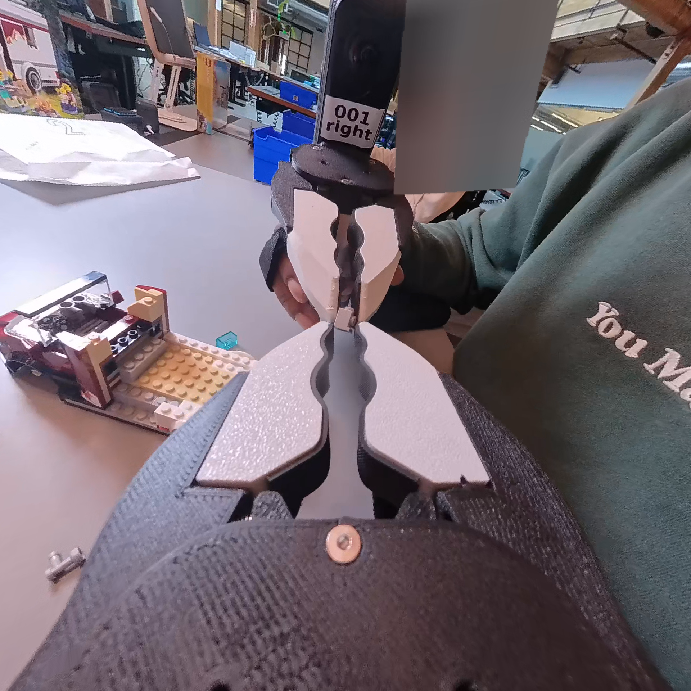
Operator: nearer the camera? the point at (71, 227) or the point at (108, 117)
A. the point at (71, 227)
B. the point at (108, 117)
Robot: A
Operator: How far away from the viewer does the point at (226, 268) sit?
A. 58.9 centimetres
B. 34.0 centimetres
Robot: B
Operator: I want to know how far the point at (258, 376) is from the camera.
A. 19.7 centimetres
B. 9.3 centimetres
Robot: B
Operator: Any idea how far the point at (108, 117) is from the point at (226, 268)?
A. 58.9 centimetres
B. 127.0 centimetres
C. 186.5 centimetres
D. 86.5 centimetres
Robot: A
